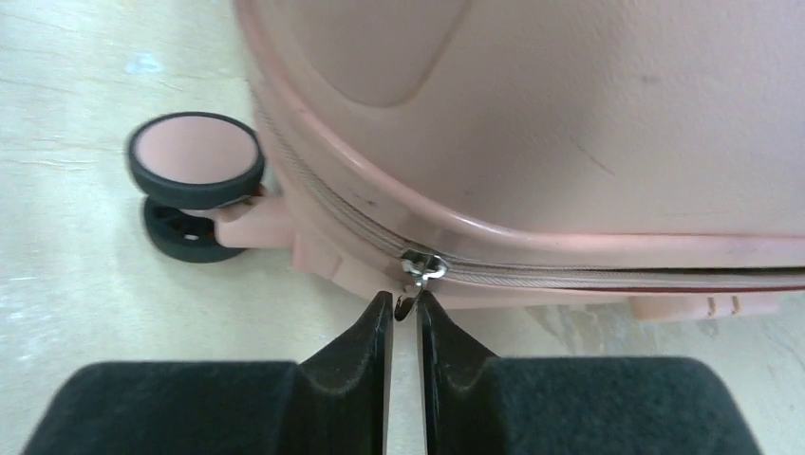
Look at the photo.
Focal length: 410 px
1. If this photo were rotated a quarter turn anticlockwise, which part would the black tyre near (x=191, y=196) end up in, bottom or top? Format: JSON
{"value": "bottom"}
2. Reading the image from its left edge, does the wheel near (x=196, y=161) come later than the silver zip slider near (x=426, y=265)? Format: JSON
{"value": "no"}
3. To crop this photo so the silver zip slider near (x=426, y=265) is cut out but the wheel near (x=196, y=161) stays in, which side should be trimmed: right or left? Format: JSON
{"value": "right"}
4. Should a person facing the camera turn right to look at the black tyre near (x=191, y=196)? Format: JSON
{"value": "yes"}
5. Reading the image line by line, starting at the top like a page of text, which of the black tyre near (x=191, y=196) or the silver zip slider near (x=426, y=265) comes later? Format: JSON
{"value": "the silver zip slider"}
